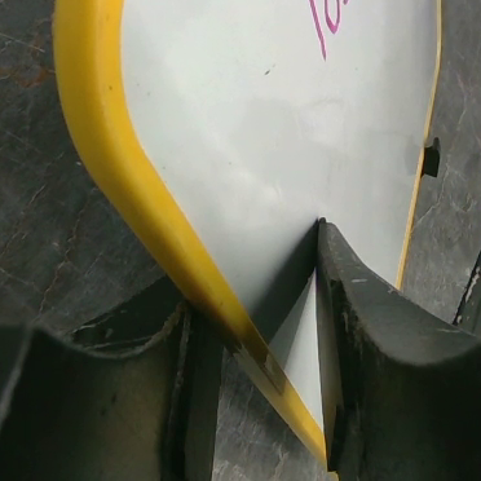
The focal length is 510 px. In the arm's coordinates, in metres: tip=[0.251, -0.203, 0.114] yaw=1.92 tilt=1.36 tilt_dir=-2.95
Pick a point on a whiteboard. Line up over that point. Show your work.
Whiteboard: at (282, 120)
Spot straight below the gripper: (268, 238)
Gap right in the image: about -0.024 m (measured parallel to the ground, though from here the point appears right of the landing spot)
Gap up in the image: about 0.012 m
Image right, in the arm's axes = (cos(yaw), sin(yaw)) = (cos(1.92), sin(1.92)) = (-0.342, 0.940)
Image up, in the arm's axes = (-sin(yaw), cos(yaw)) = (-0.940, -0.342)
Move = gap right * image right + gap up * image up = -0.024 * (-0.342, 0.940) + 0.012 * (-0.940, -0.342) = (-0.003, -0.027) m
New position = tip + move = (0.251, -0.203) + (-0.003, -0.027) = (0.248, -0.230) m
Length of the move = sqrt((-0.003)^2 + (-0.027)^2) = 0.027 m
Lined up to begin with (within 0.02 m)? 0.027 >= 0.02, so no
